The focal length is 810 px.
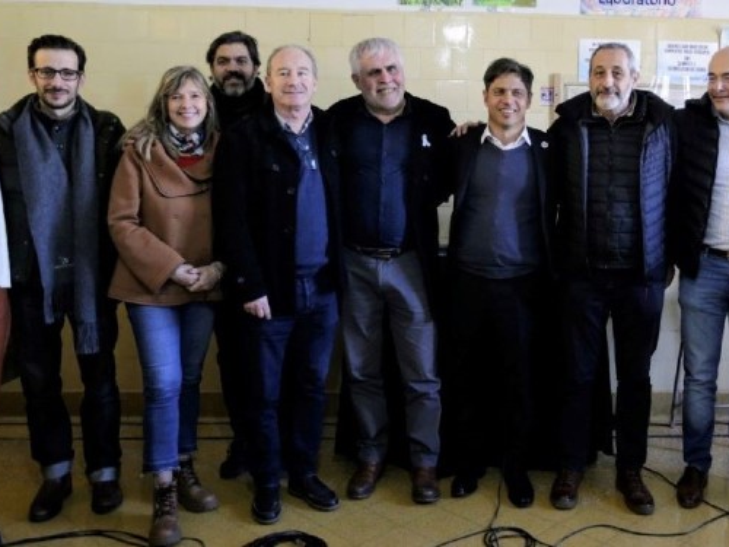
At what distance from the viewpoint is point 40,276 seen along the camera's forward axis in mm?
2868

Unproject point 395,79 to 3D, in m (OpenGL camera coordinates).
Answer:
(0.11, 0.70, -2.90)

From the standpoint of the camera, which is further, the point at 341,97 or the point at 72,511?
the point at 341,97

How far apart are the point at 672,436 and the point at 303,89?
2458mm

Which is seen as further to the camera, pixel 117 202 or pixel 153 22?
pixel 153 22

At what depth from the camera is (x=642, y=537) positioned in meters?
2.79

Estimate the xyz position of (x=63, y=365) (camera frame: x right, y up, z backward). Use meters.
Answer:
(-1.51, -0.46, -4.16)

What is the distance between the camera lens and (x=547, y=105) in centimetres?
401

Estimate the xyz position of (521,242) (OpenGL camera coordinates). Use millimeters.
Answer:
(576, 113, -2947)

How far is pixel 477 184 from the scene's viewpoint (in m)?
2.95

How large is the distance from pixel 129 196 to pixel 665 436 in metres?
2.71

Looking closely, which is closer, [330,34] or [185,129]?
[185,129]

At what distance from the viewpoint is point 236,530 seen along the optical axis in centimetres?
290

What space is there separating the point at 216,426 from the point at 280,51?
2.04 m

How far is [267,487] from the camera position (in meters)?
2.94

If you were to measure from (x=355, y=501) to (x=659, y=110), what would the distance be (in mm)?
1864

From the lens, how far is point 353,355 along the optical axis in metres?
3.13

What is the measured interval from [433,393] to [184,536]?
1.03 m

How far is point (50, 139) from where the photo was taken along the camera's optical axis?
284 cm

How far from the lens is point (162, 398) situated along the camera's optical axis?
2.86 metres

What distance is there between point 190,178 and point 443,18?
5.76 feet
